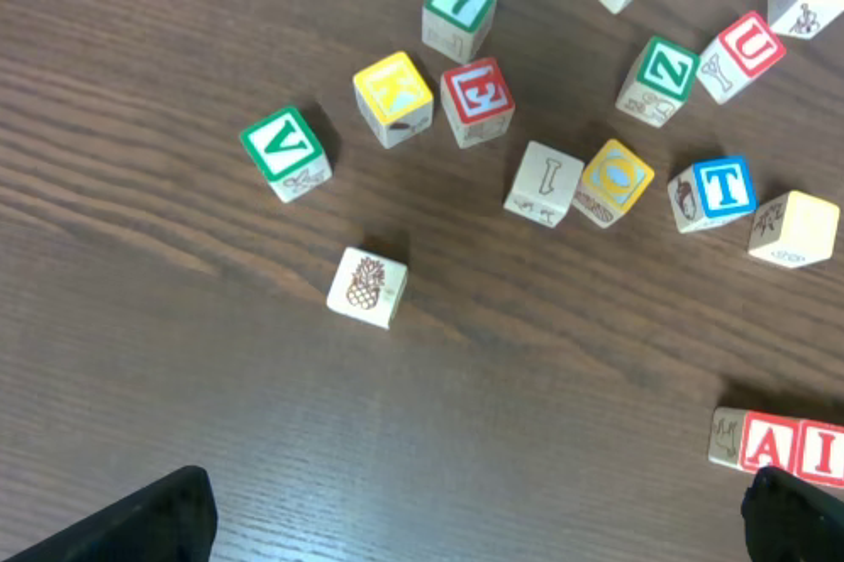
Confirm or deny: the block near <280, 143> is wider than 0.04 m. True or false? false
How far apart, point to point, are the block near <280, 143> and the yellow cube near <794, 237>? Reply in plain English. The real-world distance between the block near <280, 143> and the yellow cube near <794, 237> is approximately 0.263 m.
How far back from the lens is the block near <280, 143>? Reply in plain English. Looking through the camera, the block near <280, 143> is about 0.261 m away.
